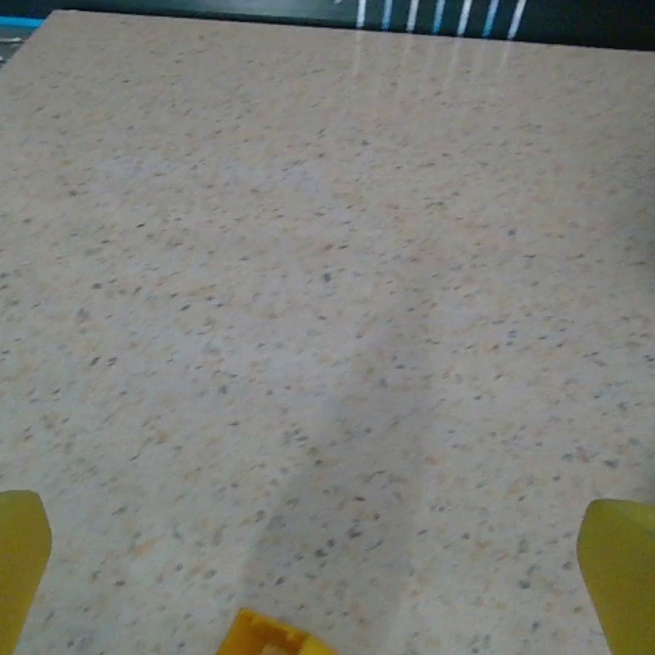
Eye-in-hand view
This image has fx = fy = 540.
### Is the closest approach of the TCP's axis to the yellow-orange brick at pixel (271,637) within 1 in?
no

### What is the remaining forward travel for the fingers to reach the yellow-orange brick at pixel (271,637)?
1.8 cm

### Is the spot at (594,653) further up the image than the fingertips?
no

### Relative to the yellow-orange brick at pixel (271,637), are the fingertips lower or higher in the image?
higher

